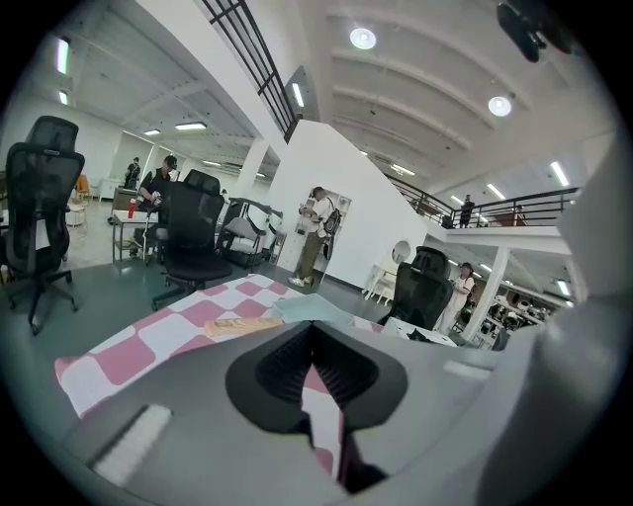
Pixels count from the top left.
The depth of the point at (418, 219) is 3.10 m.
The depth of the point at (419, 137) is 4.34 m.
The depth of the point at (344, 256) is 3.34 m.
The depth of the point at (309, 202) is 3.28 m.
The depth of the point at (293, 133) is 3.25 m.
